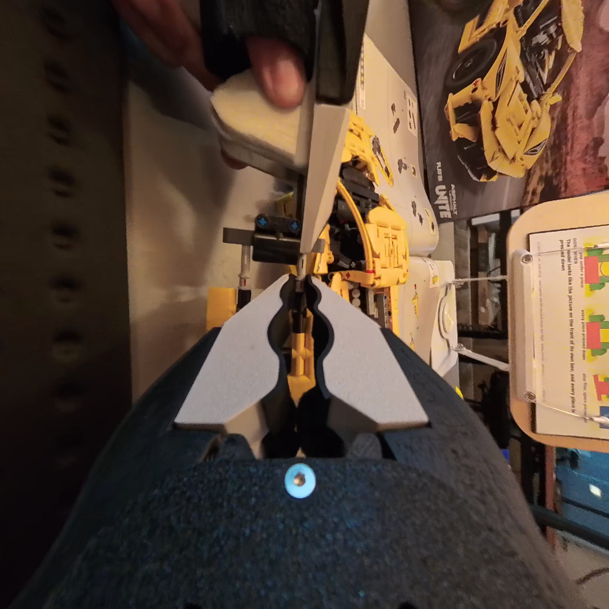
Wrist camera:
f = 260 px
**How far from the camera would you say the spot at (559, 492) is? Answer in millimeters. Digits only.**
1747

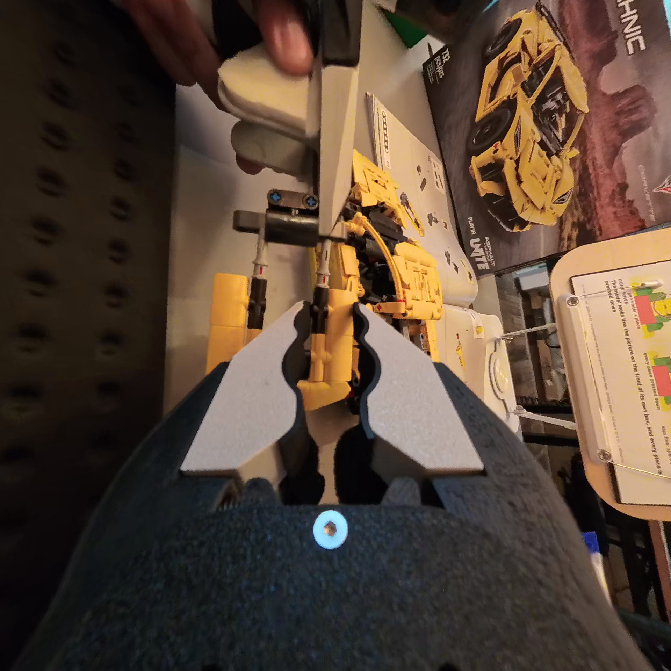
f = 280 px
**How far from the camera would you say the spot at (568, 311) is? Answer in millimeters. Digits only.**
362

